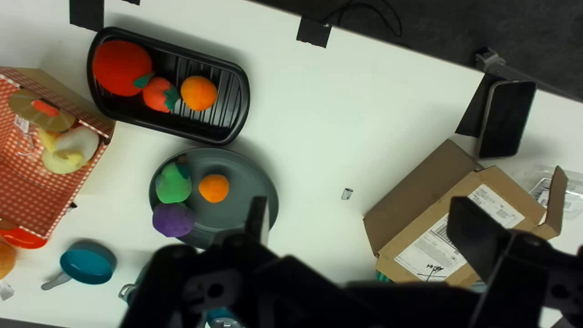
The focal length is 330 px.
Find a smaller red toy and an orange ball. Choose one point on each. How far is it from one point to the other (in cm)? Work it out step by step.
Smaller red toy: pixel (157, 94), depth ≈ 53.5 cm
Orange ball: pixel (199, 92), depth ≈ 54.3 cm
Gap in the image plane ≈ 6.6 cm
Depth gap = 54.3 − 53.5 = 0.8 cm
Total distance = √(gap in the image plane² + depth gap²) = √(6.6² + 0.8²) = 6.6 cm
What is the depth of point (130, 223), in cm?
73.2
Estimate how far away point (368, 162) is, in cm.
66.6
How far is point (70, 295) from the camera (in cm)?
85.4
